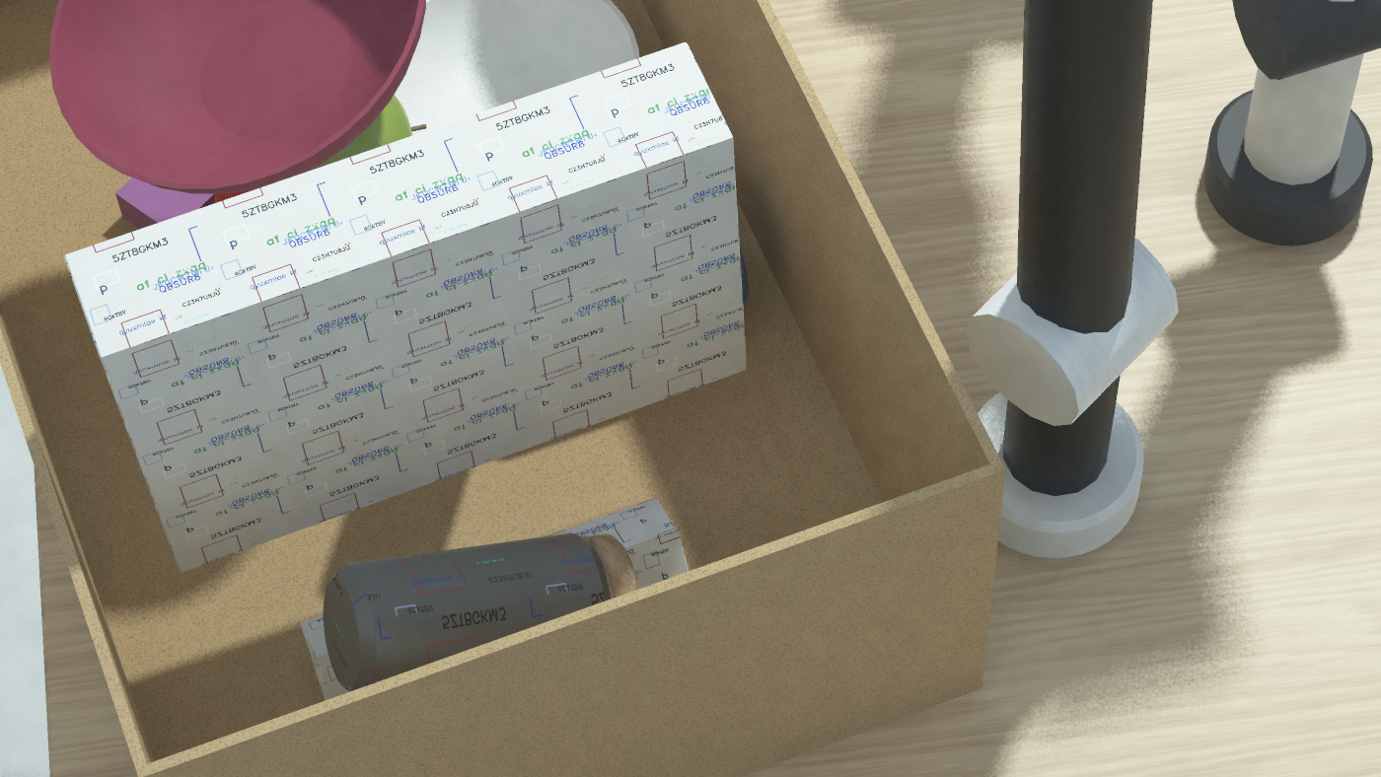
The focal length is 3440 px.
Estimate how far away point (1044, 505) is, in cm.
172.2
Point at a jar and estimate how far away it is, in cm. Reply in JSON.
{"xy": [462, 600], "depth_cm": 159.4}
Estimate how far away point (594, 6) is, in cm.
188.8
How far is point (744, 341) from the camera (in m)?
1.650
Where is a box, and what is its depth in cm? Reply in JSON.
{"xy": [423, 305], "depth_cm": 151.9}
